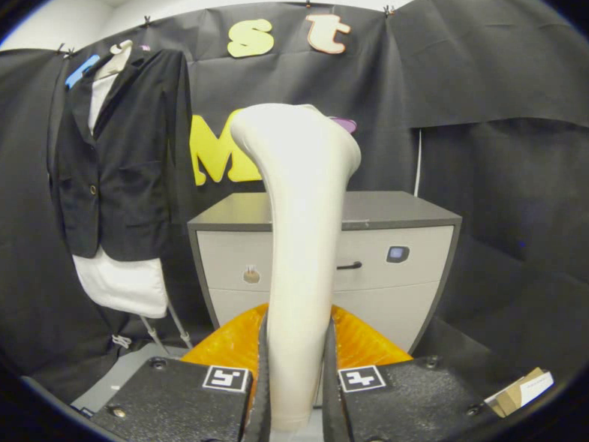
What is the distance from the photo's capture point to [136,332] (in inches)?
29.82

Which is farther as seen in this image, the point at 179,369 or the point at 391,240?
the point at 391,240

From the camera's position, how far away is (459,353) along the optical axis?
2.047ft

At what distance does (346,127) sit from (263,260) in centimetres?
69.2

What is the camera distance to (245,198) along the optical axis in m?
0.66

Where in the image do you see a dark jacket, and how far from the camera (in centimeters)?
(124, 160), 43.5 centimeters

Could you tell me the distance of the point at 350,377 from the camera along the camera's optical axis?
65mm

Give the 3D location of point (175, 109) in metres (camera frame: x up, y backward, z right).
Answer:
(0.299, -0.464, -0.285)

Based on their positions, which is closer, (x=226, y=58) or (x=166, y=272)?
(x=166, y=272)

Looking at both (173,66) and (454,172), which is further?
(454,172)

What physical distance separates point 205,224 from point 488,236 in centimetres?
75.1

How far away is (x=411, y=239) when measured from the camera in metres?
0.42

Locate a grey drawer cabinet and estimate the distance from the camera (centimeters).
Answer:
(399, 235), 41.5 centimeters

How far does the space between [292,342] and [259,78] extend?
38.21 inches

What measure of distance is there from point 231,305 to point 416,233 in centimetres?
41.2

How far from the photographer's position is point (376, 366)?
0.07 meters

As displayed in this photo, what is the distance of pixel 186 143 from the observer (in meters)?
0.50

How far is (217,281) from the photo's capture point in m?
0.47

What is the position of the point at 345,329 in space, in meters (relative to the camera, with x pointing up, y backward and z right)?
(-0.062, -0.108, 0.025)

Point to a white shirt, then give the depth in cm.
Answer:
[121,284], 47.5 cm

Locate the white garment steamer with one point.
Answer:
(299, 235)
